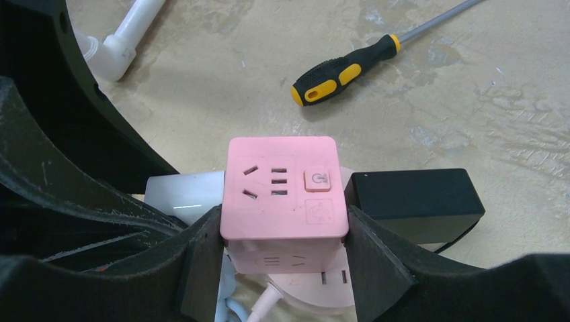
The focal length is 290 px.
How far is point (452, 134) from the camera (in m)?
0.232
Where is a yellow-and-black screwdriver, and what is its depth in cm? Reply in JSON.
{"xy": [325, 80], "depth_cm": 24.4}
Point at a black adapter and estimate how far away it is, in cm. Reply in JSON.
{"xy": [422, 202], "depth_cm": 15.1}
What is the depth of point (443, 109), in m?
0.239
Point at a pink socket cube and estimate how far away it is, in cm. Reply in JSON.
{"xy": [283, 228], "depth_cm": 13.1}
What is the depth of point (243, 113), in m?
0.291
